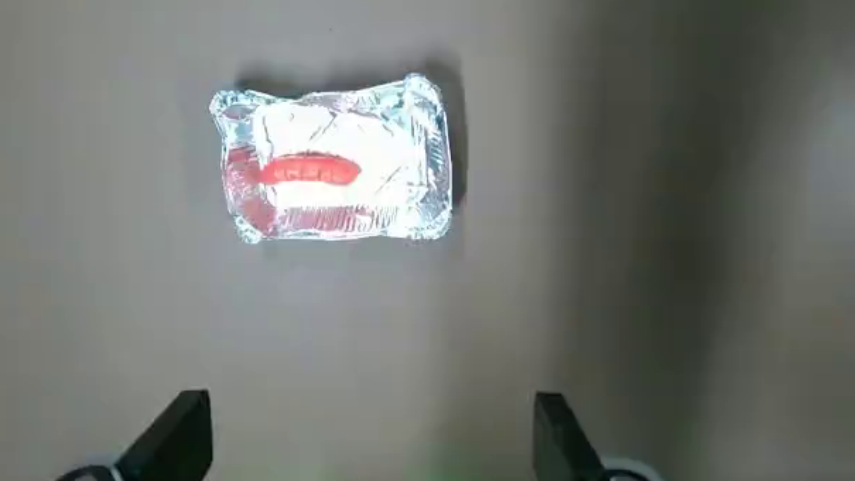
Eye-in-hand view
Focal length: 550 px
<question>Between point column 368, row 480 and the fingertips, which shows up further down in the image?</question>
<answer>point column 368, row 480</answer>
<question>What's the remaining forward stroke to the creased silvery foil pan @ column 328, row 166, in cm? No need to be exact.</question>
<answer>41</answer>
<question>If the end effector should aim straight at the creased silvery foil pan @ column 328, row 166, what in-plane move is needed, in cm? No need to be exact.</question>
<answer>left 8; up 6</answer>
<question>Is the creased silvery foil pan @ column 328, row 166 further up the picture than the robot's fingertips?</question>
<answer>yes</answer>
